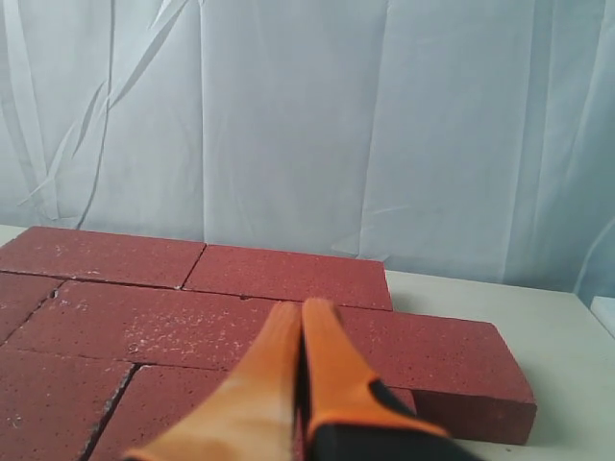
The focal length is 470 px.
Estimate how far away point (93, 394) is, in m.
0.38
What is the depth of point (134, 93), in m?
0.69
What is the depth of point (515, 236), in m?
0.71
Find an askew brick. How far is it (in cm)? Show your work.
Position in the image: (272, 274)
Edge pixels: (196, 266), (386, 286)
Apparent size = √((386 - 196)² + (286 - 266)²) = 191 px
Actual size ≈ 23.1 cm
Distance from the camera = focal length × actual size / apparent size = 470 × 23.1 / 191 = 56.8 cm
